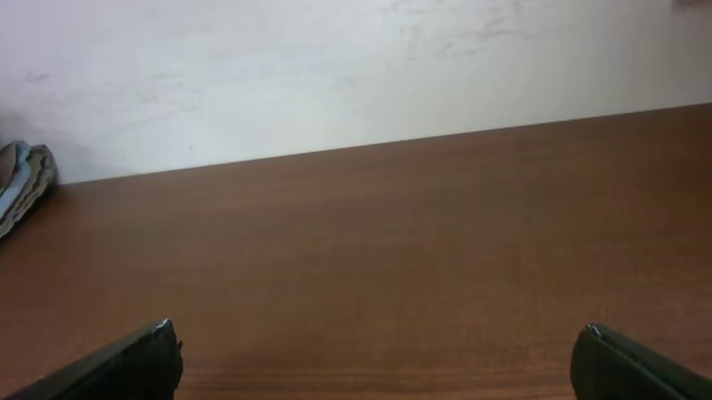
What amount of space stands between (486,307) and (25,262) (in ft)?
1.736

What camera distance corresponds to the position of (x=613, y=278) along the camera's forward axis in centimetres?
32.0

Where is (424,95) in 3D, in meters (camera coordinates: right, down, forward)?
(0.097, -0.147, 0.586)

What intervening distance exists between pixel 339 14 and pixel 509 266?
383 mm

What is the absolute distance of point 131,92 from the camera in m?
0.628

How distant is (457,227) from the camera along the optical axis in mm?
414

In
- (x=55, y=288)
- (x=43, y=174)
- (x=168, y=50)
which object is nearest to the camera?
(x=55, y=288)

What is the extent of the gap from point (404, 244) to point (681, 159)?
32.7cm

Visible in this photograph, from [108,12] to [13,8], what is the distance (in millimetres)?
131

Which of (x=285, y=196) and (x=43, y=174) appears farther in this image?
(x=43, y=174)

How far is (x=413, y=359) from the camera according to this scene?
0.295 meters

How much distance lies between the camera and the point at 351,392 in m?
0.282

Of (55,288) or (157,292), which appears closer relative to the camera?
(157,292)

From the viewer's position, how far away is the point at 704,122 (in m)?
0.503

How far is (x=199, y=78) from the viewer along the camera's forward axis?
1.990 ft

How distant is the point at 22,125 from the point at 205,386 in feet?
1.981

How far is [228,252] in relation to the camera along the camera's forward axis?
0.456 m

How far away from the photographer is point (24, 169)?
655mm

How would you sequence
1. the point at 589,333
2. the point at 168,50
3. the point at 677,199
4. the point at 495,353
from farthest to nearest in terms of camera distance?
1. the point at 168,50
2. the point at 677,199
3. the point at 495,353
4. the point at 589,333

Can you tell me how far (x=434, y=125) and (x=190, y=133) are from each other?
1.216ft

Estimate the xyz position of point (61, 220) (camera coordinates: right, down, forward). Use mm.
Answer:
(-409, 28, 604)

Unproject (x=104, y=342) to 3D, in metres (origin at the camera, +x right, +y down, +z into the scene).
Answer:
(-0.214, 0.121, 0.371)
